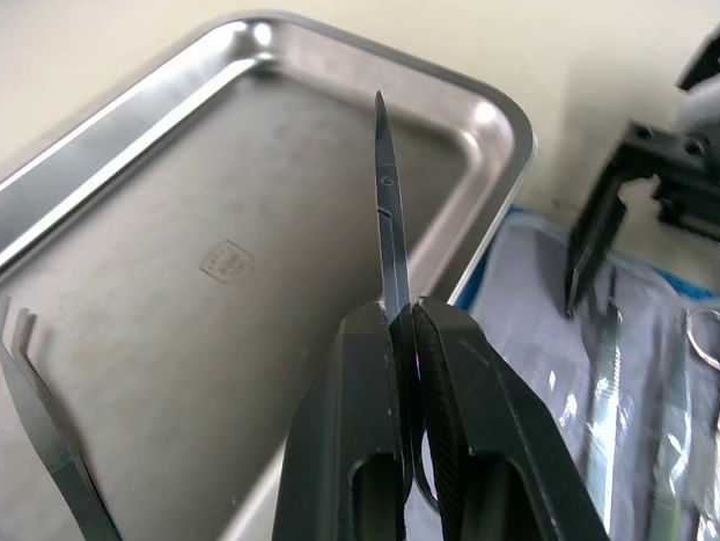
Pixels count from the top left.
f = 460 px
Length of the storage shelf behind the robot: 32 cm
Operator: Identify the one closer to the camera: the point at (565, 333) or the point at (86, 122). Use a full sentence.
Robot: Out of the point at (565, 333) and the point at (86, 122), closest to the camera is the point at (565, 333).
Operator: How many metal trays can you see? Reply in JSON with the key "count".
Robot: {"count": 1}
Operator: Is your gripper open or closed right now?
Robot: It is closed on a slim metal instrument.
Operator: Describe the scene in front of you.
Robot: A dark gripper is holding a slim, pointed metal instrument upright in front of a shallow metal tray with rounded corners. A pair of metal tweezers lies in the tray on the left. On the right, more metal instruments sit in a clear plastic-covered case with blue edging, and part of another black mechanical gripper shows above it.
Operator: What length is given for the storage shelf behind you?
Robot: The storage shelf's length is given as 32 cm.
